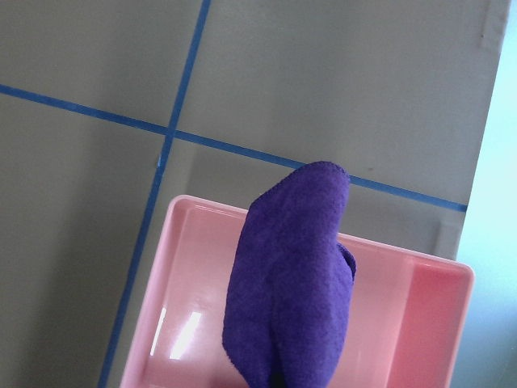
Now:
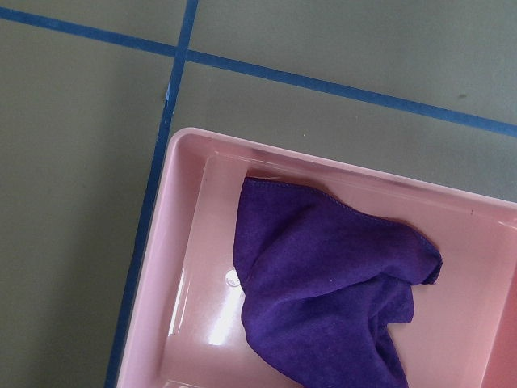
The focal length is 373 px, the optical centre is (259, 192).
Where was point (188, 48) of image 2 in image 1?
[176, 128]
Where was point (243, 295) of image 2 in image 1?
[212, 314]
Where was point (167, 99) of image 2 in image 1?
[158, 165]
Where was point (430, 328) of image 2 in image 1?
[351, 337]
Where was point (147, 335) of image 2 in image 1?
[143, 344]
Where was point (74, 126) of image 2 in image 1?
[84, 184]
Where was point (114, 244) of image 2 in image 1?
[111, 276]
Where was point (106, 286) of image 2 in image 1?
[103, 309]
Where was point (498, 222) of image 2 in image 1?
[396, 258]
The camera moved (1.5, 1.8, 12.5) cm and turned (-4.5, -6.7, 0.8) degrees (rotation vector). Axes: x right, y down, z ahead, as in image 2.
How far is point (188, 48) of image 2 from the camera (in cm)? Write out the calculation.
In image 1: (176, 128)
Lens distortion: small
Corrected for the turn = (176, 128) rotated by (4.5, 6.7, -0.8) degrees = (219, 100)
Shift in y = 100 − 48 = 52 px
Pixels from centre = 100 − 192 = -92 px
Depth = (focal length × move down − pixels from centre × move ahead) ÷ shift = (373 × 1.8 − (-92) × 12.5) ÷ 52 = (671.4 − (-1150)) ÷ 52 = 1821.4 ÷ 52 = 35.0 cm
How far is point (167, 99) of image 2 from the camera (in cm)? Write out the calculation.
In image 1: (158, 165)
Lens distortion: small
Corrected for the turn = (158, 165) rotated by (4.5, 6.7, -0.8) degrees = (202, 137)
Shift in y = 137 − 99 = 38 px
Pixels from centre = 137 − 192 = -55 px
Depth = (focal length × move down − pixels from centre × move ahead) ÷ shift = (373 × 1.8 − (-55) × 12.5) ÷ 38 = (671.4 − (-687.5)) ÷ 38 = 1358.9 ÷ 38 = 35.8 cm
